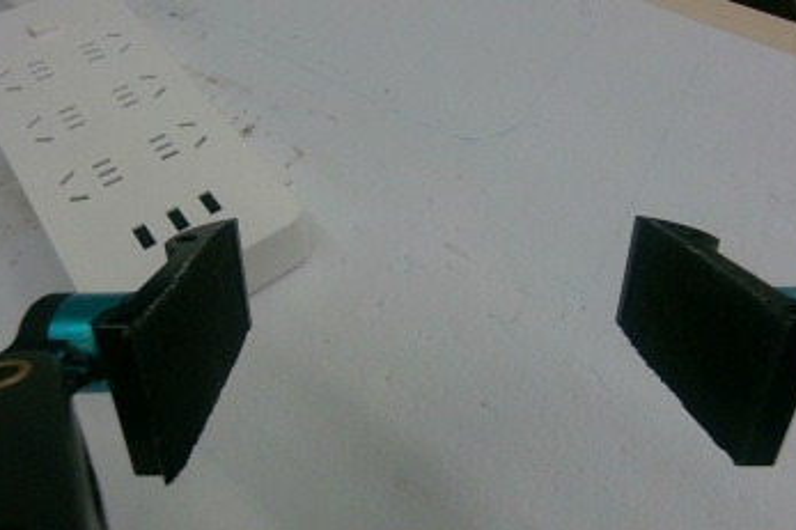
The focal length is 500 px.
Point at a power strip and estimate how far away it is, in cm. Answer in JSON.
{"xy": [131, 164], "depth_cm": 21.0}
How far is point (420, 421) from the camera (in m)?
0.186
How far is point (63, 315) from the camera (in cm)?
8.0
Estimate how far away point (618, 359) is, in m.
0.202
